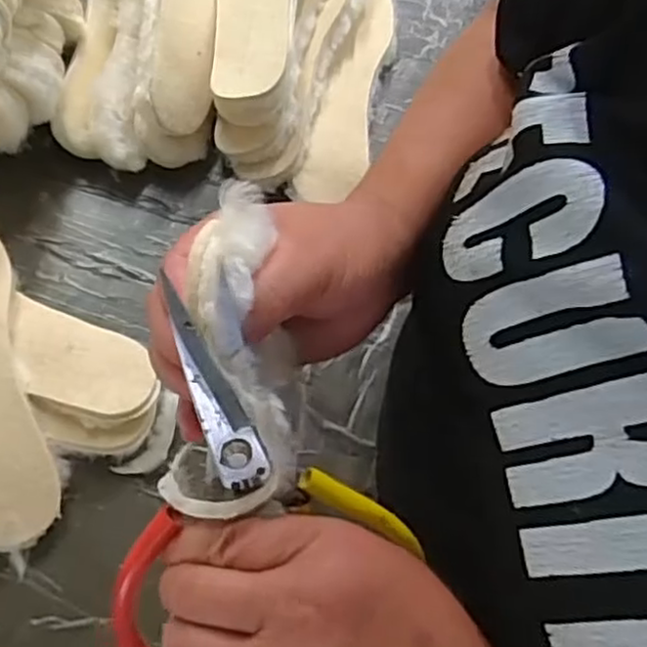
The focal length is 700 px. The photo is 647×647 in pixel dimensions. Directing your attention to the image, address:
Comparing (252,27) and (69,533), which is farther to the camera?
(252,27)

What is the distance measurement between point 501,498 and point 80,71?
48.0 centimetres

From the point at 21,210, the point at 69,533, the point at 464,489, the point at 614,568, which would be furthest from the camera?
the point at 21,210

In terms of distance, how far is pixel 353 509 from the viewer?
0.286 m

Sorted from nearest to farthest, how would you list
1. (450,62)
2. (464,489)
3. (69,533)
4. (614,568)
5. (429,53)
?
(614,568), (464,489), (450,62), (69,533), (429,53)

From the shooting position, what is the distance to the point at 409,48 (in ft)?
2.200

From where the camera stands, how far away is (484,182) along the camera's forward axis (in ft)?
0.967

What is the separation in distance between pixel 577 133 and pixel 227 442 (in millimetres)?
168

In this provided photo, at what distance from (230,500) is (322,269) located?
0.094m

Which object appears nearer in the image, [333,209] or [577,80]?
[577,80]

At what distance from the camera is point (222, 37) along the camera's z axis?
1.834 ft

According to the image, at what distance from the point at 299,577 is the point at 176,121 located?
39.7cm

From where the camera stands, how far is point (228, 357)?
0.820 ft

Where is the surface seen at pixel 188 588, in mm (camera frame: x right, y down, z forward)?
(-51, 92, 260)

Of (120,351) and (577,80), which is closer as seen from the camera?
(577,80)

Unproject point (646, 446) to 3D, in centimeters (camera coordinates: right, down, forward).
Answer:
(9.6, 3.5, 24.4)

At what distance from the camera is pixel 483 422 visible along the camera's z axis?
0.282m

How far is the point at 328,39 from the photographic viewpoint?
0.607 m

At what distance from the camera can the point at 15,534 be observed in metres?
0.463

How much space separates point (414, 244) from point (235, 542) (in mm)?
148

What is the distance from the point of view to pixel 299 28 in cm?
59.5

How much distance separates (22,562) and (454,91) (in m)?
0.410

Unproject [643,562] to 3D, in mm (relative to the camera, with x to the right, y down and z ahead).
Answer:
(91, 68, 240)
